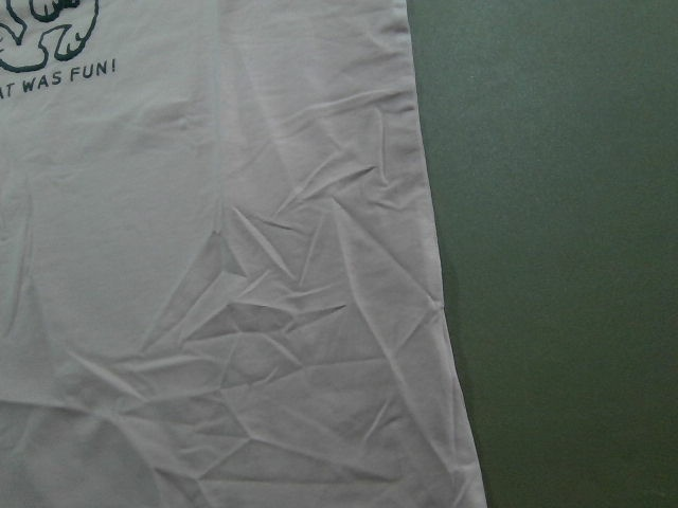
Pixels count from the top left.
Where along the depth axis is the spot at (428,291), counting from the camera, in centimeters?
23.4 cm
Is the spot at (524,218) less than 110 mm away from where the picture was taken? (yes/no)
No
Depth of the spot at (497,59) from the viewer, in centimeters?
26.1 cm
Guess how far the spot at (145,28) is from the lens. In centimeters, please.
31.3 cm
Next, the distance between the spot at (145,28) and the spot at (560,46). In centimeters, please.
24.9 cm
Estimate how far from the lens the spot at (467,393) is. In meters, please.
0.219 m
